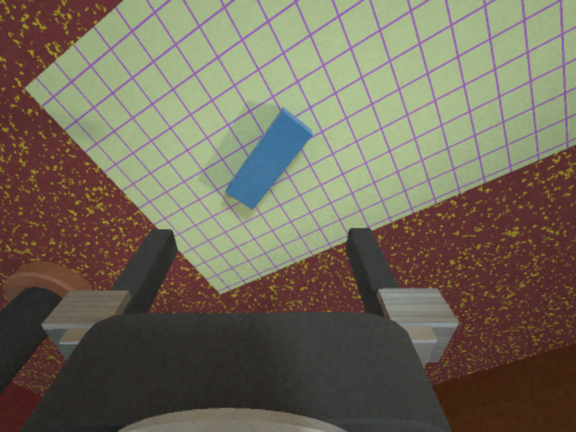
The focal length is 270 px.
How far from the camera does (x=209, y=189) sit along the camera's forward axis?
10.24 inches

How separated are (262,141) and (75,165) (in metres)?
0.18

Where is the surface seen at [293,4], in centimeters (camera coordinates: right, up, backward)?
(0.3, 14.6, -18.9)

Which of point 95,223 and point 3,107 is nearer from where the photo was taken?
point 3,107

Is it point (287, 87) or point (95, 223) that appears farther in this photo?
point (95, 223)

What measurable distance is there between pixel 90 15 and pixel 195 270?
0.794 feet

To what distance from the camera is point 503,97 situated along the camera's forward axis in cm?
22.2

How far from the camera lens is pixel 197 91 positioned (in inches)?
8.51

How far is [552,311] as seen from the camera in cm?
35.2

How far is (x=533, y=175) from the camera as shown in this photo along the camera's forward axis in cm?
25.8

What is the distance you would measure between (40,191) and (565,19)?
17.82 inches

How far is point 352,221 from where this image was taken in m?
0.28

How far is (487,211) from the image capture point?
0.908ft

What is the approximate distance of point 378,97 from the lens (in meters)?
0.22

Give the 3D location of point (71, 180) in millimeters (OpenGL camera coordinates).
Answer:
(-207, 34, -255)

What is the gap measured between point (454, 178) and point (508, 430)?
0.41m

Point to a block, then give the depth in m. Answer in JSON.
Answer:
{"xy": [269, 159], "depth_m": 0.226}

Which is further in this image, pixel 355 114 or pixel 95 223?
pixel 95 223
